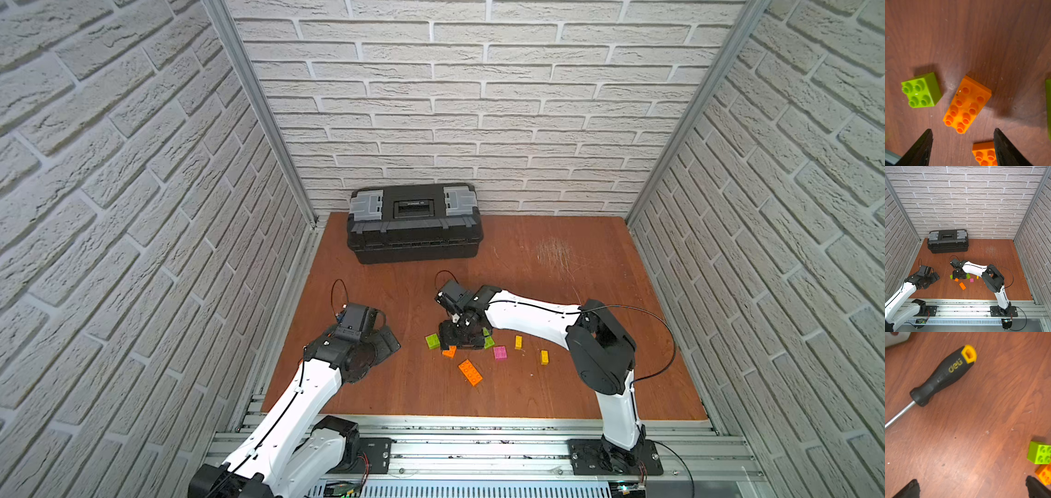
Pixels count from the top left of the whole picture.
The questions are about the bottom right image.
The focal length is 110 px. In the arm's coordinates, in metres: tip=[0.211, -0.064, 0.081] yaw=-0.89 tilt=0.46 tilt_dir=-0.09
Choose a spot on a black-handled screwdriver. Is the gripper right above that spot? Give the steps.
Black-handled screwdriver: pixel (938, 379)
Going straight down, the gripper lands at: (957, 445)
Gap right in the picture ≈ -0.025 m
Gap up in the picture ≈ 0.086 m
Picture right, in the arm's axes = (cos(yaw), sin(yaw)) = (cos(-0.89), sin(-0.89)) = (0.629, -0.777)
Picture up, in the arm's axes = (-sin(yaw), cos(yaw)) = (0.777, 0.629)
Move = gap right * picture right + gap up * picture up = -0.025 * (0.629, -0.777) + 0.086 * (0.777, 0.629) = (0.051, 0.074) m
New position = tip + move = (0.211, -0.064) + (0.051, 0.074) = (0.262, 0.010) m
Length of the move = sqrt(0.051^2 + 0.074^2) = 0.090 m
Lined up (within 0.02 m)? 0.090 >= 0.02, so no
